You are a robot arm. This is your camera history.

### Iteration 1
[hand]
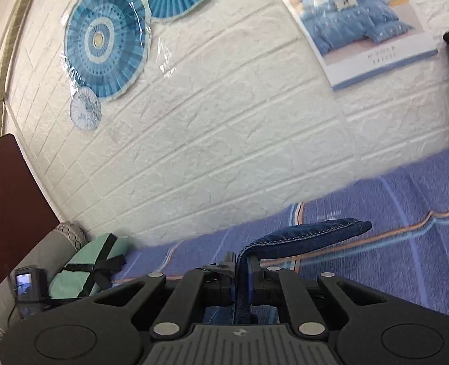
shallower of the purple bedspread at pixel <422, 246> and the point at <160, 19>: the purple bedspread at pixel <422, 246>
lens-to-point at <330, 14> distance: 26.5 centimetres
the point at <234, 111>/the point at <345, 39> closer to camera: the point at <345, 39>
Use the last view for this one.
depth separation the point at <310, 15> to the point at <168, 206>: 28.8 centimetres

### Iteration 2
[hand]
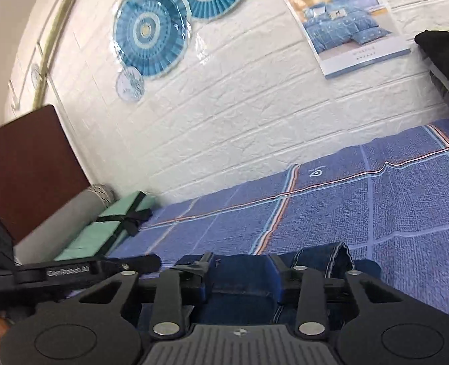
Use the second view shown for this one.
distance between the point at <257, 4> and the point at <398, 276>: 52.9 centimetres
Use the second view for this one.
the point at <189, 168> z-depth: 71.3 centimetres
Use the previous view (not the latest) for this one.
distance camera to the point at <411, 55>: 24.9 centimetres
